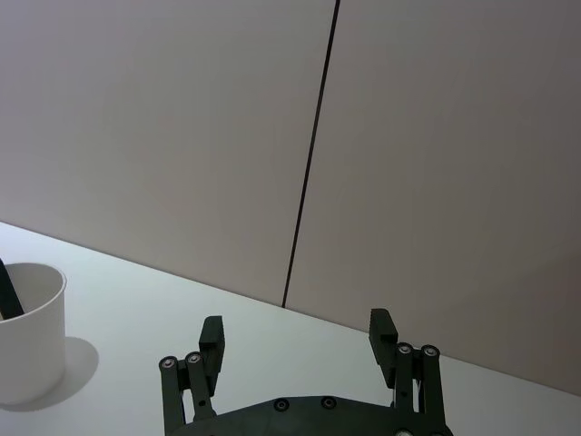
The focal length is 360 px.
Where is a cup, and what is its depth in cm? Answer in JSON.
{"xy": [31, 336], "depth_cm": 33.1}
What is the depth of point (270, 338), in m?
0.505
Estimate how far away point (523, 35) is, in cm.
37.4
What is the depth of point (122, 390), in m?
0.394
